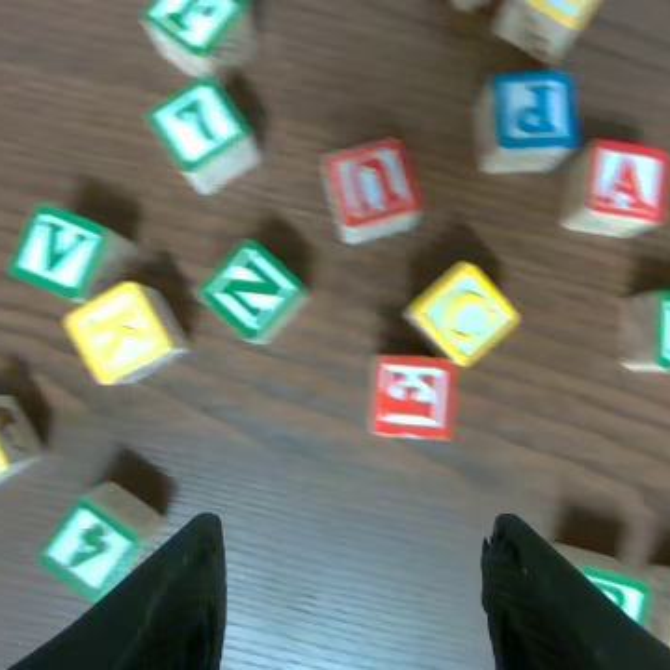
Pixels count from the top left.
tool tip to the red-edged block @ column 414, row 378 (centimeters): 13.7
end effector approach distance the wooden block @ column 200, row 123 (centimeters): 17.3
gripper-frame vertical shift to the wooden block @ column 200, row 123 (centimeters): up 4.3
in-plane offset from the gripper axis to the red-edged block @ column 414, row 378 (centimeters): right 2.4, down 4.3
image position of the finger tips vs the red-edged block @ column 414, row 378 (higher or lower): lower
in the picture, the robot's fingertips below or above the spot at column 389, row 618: above
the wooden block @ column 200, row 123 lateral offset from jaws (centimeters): left 5.7
